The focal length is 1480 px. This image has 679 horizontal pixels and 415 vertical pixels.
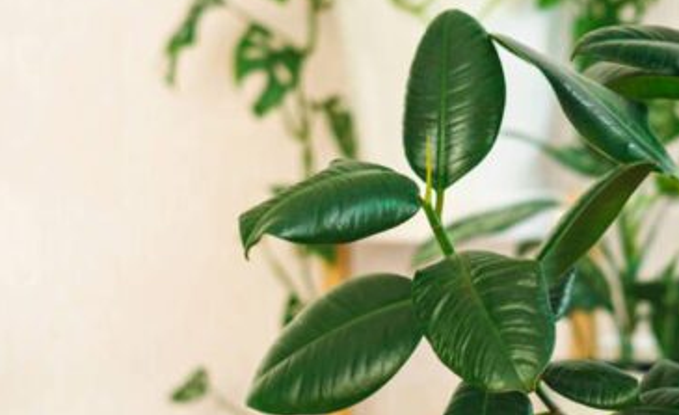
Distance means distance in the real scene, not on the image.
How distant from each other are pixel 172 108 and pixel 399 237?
417 millimetres

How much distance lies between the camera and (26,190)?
1.96 m

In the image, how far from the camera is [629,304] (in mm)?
1502

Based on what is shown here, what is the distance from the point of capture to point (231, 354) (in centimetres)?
196

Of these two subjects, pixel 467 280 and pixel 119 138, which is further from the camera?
pixel 119 138

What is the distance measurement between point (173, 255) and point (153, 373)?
0.51 feet

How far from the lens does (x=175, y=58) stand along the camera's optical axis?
1878mm

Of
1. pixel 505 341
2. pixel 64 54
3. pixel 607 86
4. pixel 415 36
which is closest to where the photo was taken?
pixel 505 341

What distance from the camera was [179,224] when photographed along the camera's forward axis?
1964 mm

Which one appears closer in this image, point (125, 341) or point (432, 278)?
point (432, 278)

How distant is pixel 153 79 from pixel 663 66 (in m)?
1.26

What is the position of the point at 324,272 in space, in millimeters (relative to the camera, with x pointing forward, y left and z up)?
(1913, 19, -83)

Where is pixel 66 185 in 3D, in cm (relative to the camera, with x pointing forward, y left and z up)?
(196, 36, 3)

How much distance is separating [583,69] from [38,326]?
115 cm

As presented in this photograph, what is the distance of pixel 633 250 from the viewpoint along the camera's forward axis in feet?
5.22

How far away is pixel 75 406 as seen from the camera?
6.44 feet

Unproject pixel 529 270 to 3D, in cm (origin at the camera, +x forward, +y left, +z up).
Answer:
(70, -9, -3)

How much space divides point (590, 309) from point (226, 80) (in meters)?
0.65

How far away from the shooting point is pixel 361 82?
67.0 inches

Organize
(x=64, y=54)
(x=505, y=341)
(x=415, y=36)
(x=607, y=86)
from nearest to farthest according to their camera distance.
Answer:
(x=505, y=341), (x=607, y=86), (x=415, y=36), (x=64, y=54)

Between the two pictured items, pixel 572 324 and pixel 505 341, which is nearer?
pixel 505 341

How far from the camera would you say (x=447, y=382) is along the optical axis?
6.32ft

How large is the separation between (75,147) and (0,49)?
0.53ft
